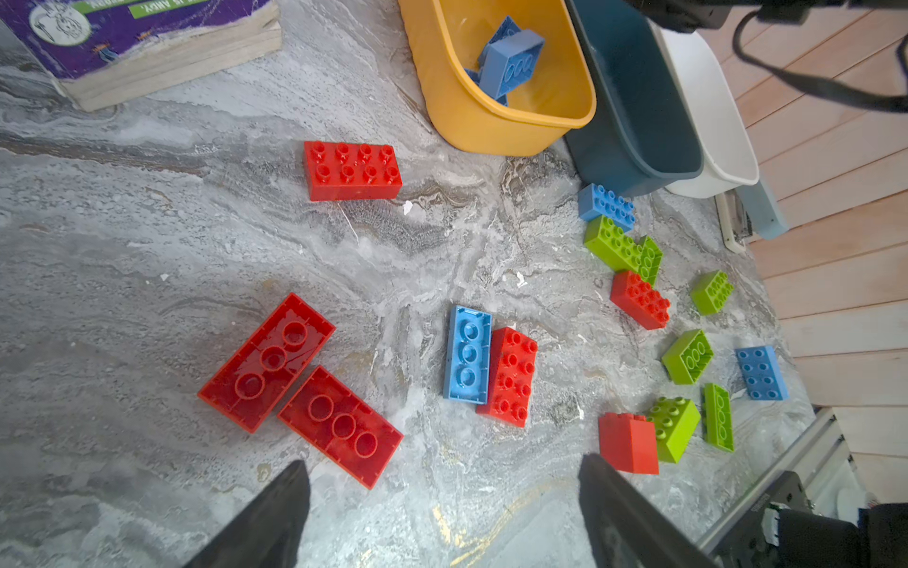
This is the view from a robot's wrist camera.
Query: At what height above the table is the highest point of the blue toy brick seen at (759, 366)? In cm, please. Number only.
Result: 3
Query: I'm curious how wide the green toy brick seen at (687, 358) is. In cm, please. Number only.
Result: 4
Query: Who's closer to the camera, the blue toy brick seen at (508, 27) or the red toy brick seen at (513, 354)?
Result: red toy brick
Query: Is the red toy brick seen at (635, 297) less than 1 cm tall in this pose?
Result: no
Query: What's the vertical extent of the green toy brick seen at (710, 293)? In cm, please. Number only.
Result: 2
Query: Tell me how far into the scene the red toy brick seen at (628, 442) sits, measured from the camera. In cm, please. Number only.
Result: 26
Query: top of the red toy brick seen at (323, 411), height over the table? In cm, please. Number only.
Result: 2
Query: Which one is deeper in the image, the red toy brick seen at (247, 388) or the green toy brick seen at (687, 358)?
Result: green toy brick
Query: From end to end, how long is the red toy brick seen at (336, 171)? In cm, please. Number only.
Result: 6
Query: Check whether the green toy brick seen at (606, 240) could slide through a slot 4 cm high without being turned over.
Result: yes
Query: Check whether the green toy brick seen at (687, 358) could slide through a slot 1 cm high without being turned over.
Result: no
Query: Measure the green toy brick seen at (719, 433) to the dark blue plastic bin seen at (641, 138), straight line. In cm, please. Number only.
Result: 35
